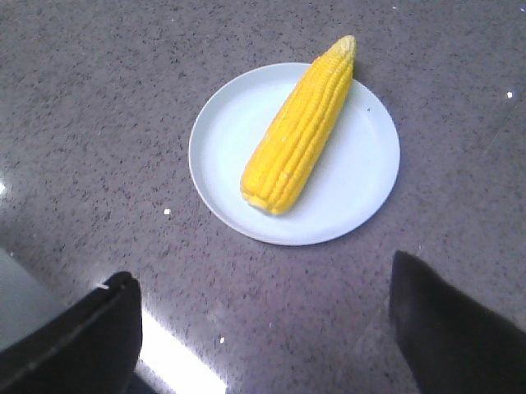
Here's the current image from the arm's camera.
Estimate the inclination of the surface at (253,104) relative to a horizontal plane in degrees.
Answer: 11 deg
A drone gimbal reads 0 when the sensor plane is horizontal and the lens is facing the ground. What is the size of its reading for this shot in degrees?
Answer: 22 deg
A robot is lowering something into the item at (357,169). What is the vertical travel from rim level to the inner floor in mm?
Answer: 18 millimeters
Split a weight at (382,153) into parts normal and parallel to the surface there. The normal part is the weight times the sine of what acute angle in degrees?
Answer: 51 deg
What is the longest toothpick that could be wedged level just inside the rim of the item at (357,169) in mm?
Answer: 175 millimeters
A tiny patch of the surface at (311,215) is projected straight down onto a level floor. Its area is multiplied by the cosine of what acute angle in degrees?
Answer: 12 deg
